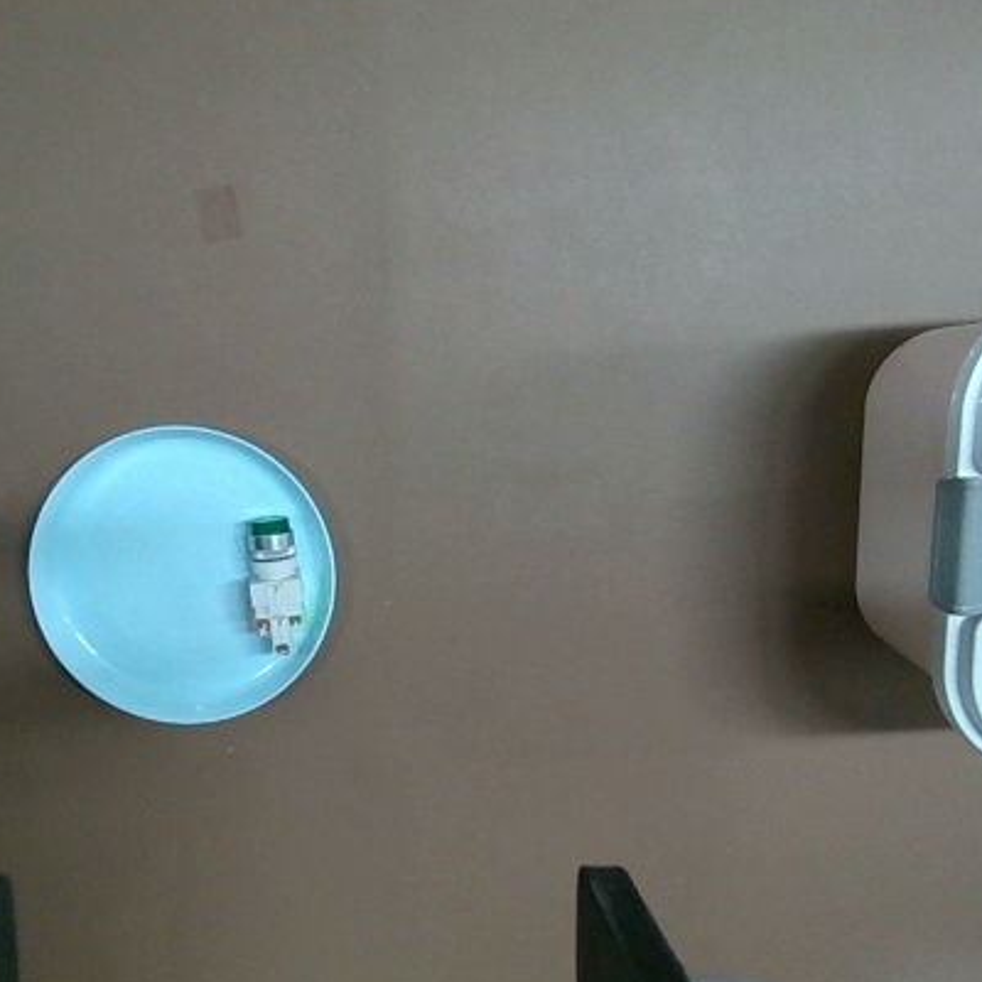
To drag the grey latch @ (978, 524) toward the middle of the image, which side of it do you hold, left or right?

Left.

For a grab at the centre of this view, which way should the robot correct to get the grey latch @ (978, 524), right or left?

Right.

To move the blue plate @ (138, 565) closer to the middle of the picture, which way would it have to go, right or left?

Right.

